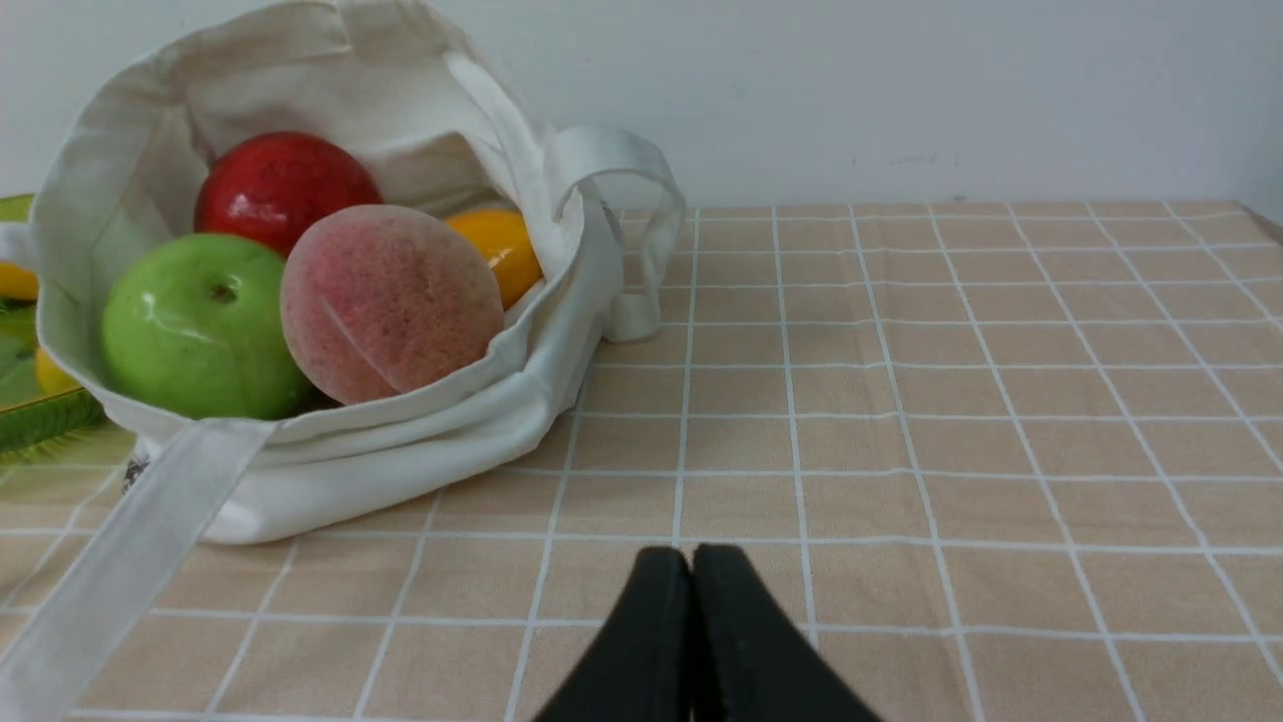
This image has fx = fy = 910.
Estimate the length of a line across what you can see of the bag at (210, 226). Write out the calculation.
Actual size ≈ 20.7 cm
Edge pixels: (123, 72), (373, 511)
Size in the image = √((373 - 123)² + (511 - 72)²) = 505 px
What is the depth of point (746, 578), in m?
0.104
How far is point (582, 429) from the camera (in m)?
0.414
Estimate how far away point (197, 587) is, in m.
0.344
